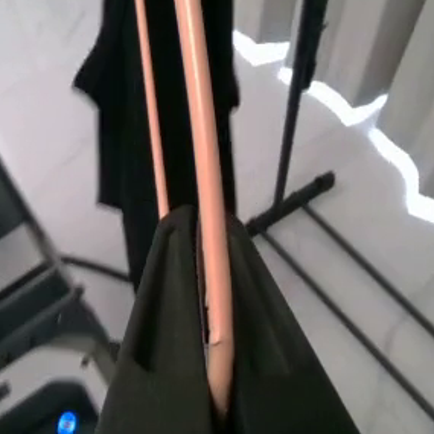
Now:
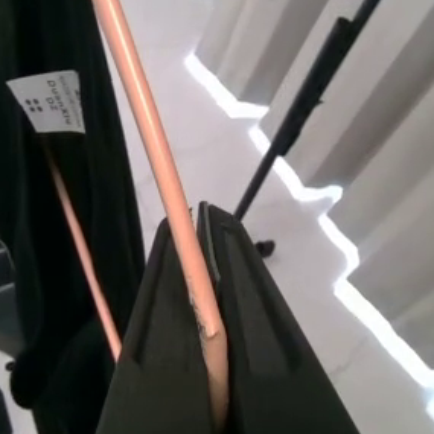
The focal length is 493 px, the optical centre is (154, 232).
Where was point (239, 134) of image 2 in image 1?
[268, 80]
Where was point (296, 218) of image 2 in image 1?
[349, 142]
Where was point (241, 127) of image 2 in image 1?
[267, 71]
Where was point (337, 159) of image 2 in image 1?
[376, 68]
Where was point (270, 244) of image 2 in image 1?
[329, 176]
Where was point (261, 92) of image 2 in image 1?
[278, 27]
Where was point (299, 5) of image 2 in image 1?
out of view
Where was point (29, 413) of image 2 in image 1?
hidden
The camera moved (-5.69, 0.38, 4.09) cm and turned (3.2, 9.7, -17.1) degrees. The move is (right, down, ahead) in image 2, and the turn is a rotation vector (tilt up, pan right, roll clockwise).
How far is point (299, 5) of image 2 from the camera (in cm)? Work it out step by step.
Same point in image 1: out of view, so can't triangulate
Depth ~ 125.8 cm
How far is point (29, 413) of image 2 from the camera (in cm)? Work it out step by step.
Same point in image 1: hidden, so can't triangulate
Depth ~ 34.2 cm
